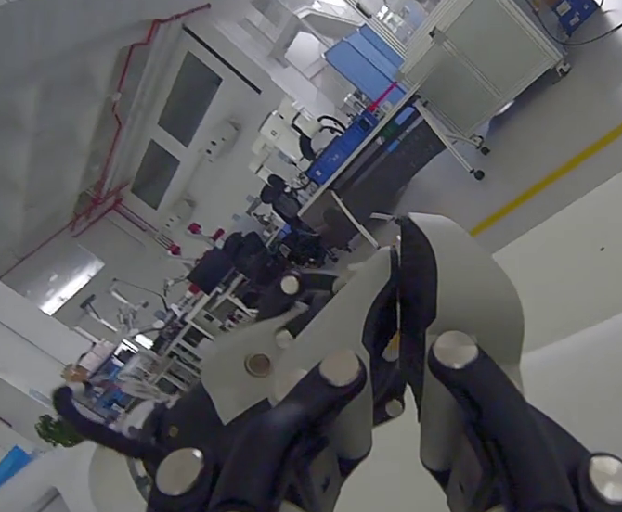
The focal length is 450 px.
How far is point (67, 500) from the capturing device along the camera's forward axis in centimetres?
20.7

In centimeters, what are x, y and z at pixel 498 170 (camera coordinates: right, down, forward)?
(110.3, -50.7, 247.2)

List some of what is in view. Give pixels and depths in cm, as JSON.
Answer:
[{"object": "key", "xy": [393, 299], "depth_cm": 11.4}]

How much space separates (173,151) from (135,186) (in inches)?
29.44

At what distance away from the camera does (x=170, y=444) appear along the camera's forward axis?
210 mm

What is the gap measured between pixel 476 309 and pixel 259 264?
4.634 metres

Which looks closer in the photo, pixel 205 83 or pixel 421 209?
pixel 421 209

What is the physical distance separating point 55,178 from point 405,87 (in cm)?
410.5

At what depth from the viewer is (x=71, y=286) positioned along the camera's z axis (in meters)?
5.827

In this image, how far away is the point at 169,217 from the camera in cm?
618.8

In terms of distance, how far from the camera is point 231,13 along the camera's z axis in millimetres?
5183

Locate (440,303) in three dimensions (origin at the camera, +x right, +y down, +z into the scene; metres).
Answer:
(0.030, 0.011, 0.098)

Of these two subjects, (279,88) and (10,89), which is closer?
(10,89)

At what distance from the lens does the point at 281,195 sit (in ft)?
15.055

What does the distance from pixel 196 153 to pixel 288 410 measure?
612.9 centimetres

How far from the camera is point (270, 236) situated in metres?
4.959

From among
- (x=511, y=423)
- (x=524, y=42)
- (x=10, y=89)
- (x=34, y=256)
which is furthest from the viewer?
(x=34, y=256)

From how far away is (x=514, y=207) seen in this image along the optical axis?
204.9cm
